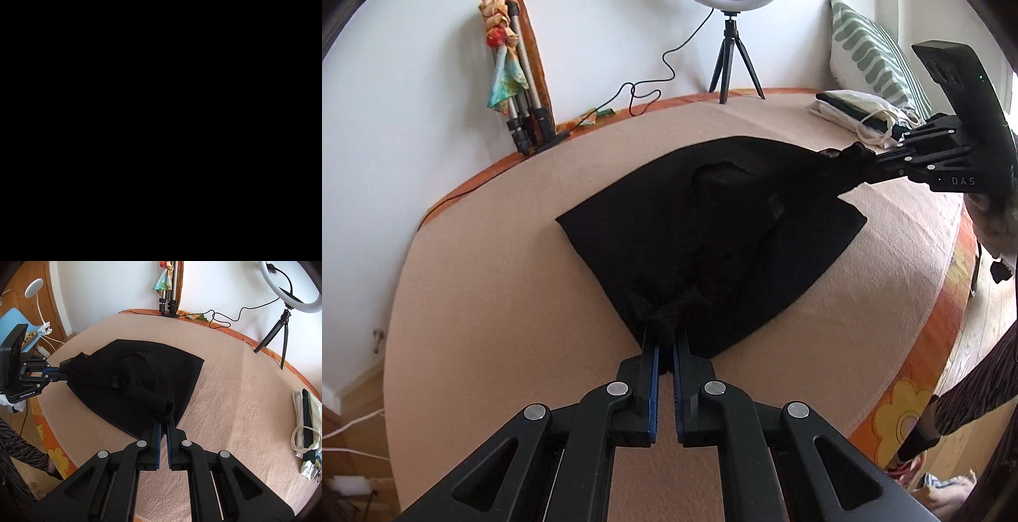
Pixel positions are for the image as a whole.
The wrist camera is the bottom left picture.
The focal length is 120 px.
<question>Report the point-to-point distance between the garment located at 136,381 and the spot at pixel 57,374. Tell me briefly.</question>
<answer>It's about 157 millimetres.</answer>
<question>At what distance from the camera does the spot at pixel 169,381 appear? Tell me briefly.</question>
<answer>The depth is 190 millimetres.</answer>
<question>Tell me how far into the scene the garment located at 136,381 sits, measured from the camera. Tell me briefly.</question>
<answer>The depth is 181 millimetres.</answer>
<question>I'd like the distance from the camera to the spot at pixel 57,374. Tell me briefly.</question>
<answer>166 millimetres.</answer>
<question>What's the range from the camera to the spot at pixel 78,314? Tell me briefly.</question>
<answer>That's 833 millimetres.</answer>
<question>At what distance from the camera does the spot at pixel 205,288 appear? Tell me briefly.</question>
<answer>Around 351 millimetres.</answer>
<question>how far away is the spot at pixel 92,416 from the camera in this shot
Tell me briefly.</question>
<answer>About 157 millimetres from the camera.</answer>
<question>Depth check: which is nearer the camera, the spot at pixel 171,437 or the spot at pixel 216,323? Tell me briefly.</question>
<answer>I'd say the spot at pixel 171,437.</answer>
